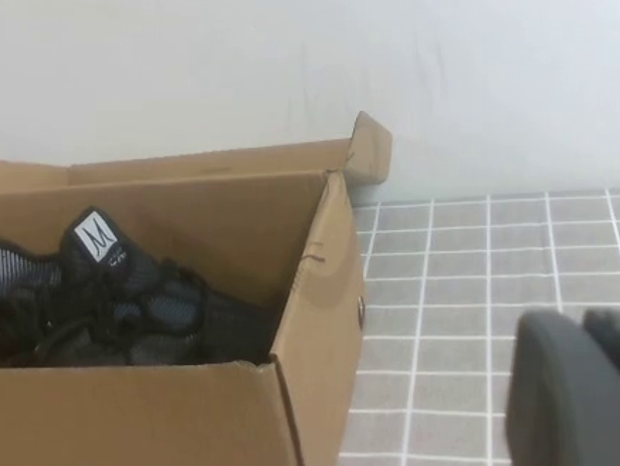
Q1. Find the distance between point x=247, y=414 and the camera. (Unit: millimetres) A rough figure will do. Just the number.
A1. 411

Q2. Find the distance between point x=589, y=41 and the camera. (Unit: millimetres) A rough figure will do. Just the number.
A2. 702

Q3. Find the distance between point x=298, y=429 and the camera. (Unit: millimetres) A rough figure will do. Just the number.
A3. 419

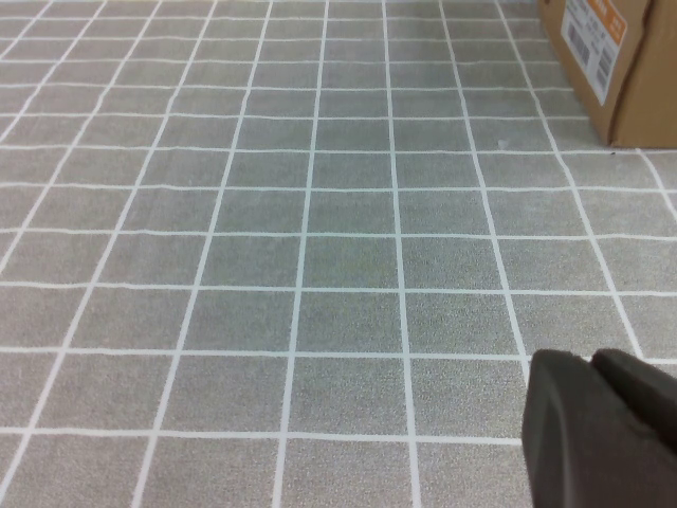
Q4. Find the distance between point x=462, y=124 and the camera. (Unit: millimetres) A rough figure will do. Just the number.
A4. 367

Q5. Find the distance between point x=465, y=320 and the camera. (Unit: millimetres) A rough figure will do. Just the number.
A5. 266

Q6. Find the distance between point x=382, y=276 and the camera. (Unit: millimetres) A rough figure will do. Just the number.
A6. 284

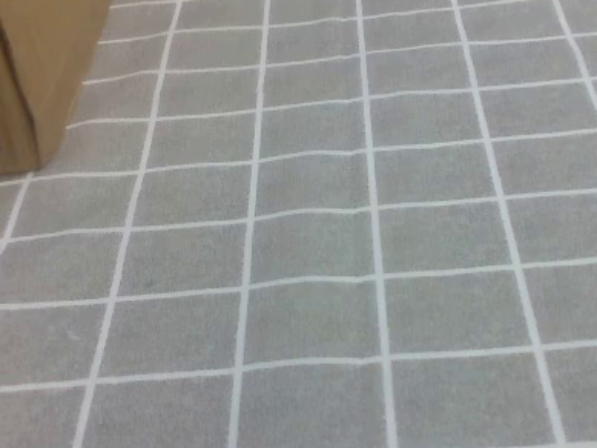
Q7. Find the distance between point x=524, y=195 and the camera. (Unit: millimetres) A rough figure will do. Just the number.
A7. 348

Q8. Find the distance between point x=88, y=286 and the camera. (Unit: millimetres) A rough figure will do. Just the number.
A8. 335

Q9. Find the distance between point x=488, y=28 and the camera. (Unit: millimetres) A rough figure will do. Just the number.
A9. 448

